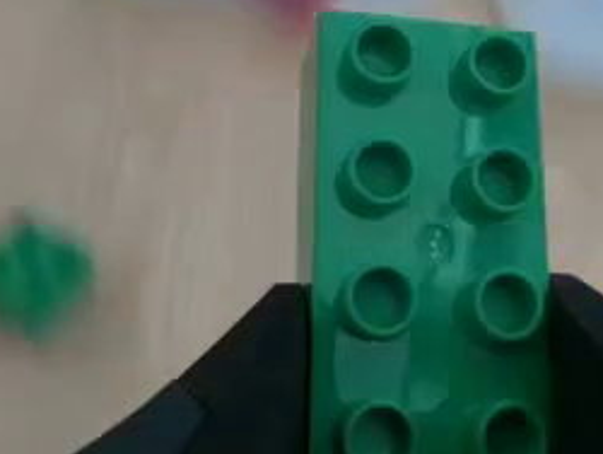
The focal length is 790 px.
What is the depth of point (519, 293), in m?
0.099
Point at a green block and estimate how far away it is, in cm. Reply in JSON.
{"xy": [420, 129], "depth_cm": 10.4}
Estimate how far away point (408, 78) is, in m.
0.103
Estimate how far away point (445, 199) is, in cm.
10.2
